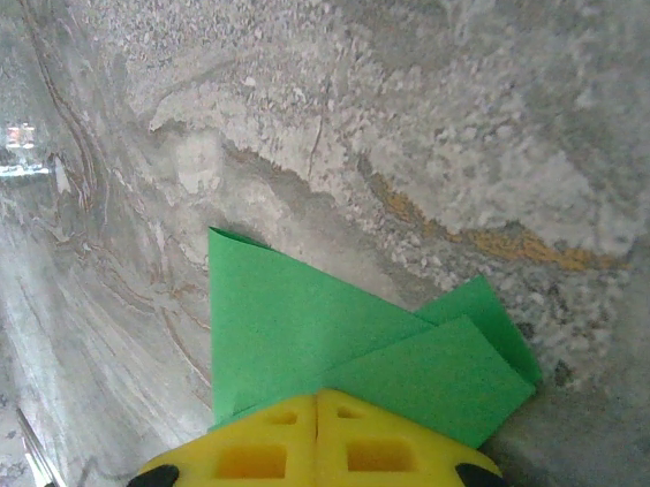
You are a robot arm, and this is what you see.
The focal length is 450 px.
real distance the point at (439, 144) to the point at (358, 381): 5cm
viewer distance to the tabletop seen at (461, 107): 6cm
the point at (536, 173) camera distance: 6cm
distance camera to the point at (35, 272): 31cm
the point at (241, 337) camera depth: 11cm
